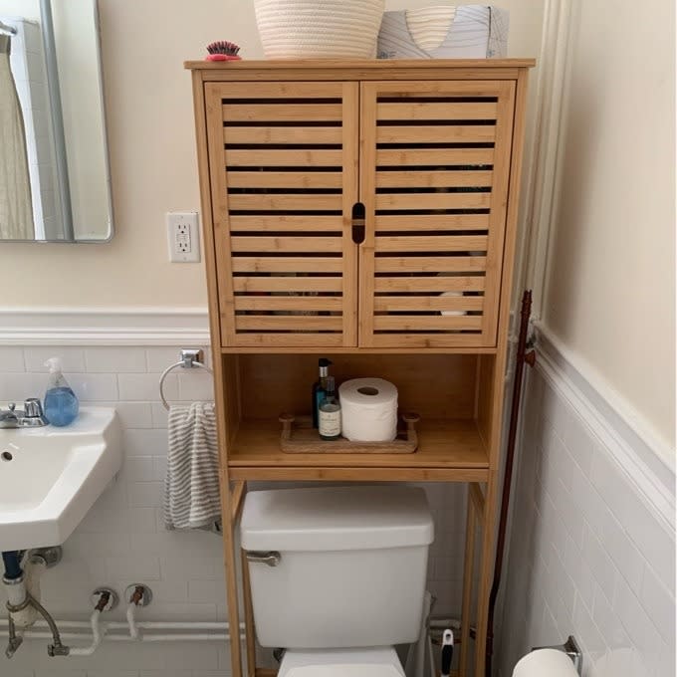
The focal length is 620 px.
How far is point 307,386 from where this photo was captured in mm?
1551

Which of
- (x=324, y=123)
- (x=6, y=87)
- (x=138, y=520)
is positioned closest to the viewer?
(x=324, y=123)

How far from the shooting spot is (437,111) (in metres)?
1.11

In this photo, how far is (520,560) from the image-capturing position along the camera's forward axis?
1575 mm

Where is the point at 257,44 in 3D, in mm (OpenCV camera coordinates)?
(-179, -650, 1374)

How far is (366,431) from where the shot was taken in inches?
53.6

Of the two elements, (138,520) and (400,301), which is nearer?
(400,301)

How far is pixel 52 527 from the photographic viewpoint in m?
1.22

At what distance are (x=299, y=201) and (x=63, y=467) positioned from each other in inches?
34.7

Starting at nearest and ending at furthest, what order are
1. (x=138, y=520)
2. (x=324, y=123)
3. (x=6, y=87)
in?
1. (x=324, y=123)
2. (x=6, y=87)
3. (x=138, y=520)

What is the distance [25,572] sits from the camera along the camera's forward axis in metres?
1.61

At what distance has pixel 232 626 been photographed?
4.69 ft

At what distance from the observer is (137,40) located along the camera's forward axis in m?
1.37

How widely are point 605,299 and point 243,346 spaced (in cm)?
68

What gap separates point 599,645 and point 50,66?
159 centimetres

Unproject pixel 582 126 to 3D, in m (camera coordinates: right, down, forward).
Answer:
(0.47, -0.41, 1.20)

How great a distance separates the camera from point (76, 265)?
1.51m

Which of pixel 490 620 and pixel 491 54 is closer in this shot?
pixel 491 54

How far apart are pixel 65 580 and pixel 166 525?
40 centimetres

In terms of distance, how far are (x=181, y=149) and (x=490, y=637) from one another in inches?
57.2

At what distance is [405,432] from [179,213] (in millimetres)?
736

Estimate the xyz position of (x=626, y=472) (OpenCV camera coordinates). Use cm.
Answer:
(44, 20, 95)
